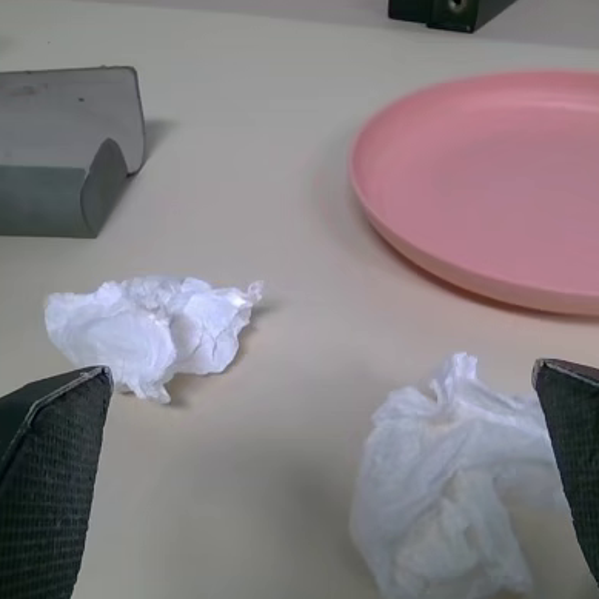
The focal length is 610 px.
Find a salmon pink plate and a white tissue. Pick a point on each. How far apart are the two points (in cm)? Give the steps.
Salmon pink plate: pixel (582, 193), depth ~ 28.5 cm
White tissue: pixel (151, 330), depth ~ 21.0 cm
Gap in the image plane ~ 19.9 cm
Depth gap = 28.5 - 21.0 = 7.5 cm
Total distance = sqrt(gap in the image plane**2 + depth gap**2) = sqrt(19.9**2 + 7.5**2) = 21.3 cm
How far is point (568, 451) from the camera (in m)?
0.090
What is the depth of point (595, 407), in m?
0.083
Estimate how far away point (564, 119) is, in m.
0.331
